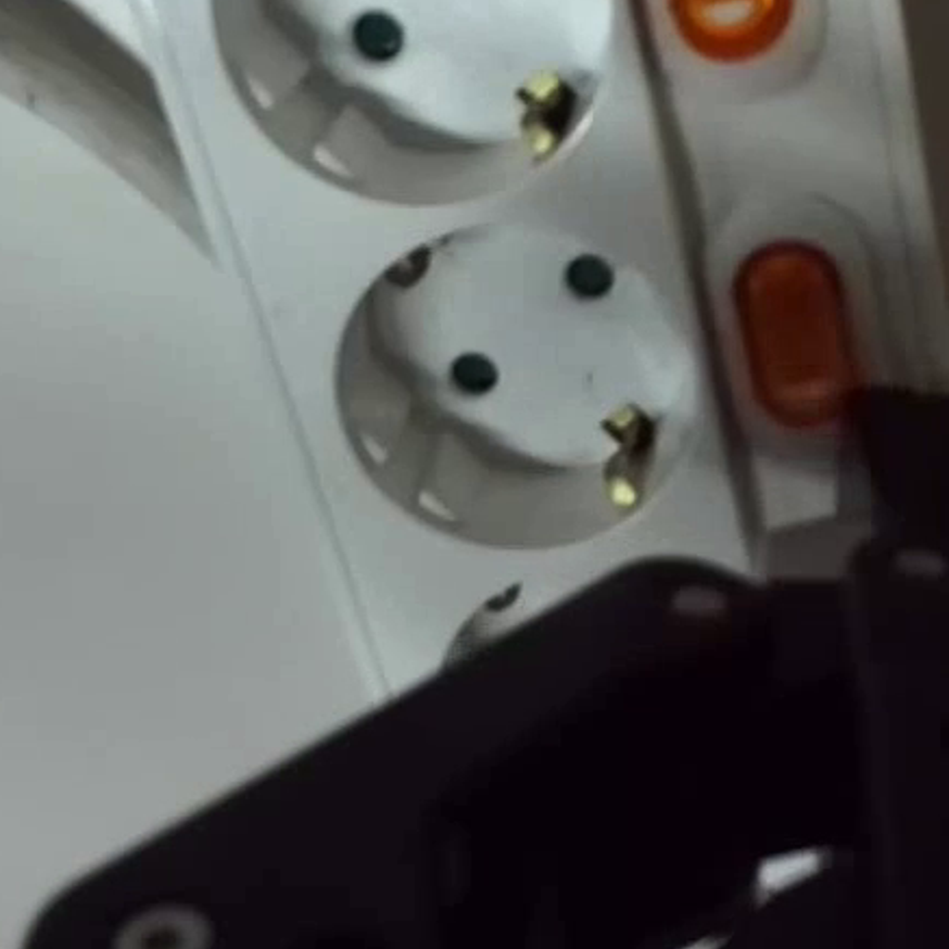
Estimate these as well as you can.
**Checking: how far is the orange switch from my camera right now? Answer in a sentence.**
In camera coordinates, the orange switch has a depth of 0.170 m.

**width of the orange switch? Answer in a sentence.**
In reality, the orange switch is 0.012 m wide.

